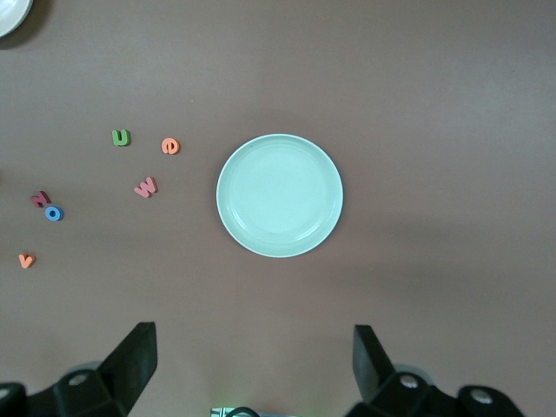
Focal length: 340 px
Estimate depth: the green plate @ (280, 195).
=> Measured from the camera, the green plate @ (280, 195) is 55.0 cm away.
Check whether the width of the green plate @ (280, 195) is under 8.8 cm. Reply YES or NO.
=> NO
